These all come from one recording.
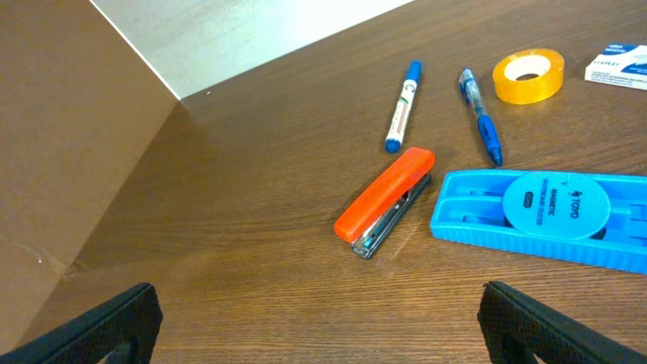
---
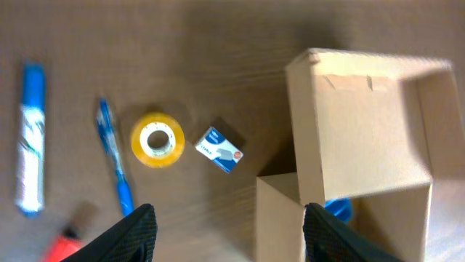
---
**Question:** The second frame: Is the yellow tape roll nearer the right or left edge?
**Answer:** Left

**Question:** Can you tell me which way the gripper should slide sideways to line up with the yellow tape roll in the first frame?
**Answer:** Right

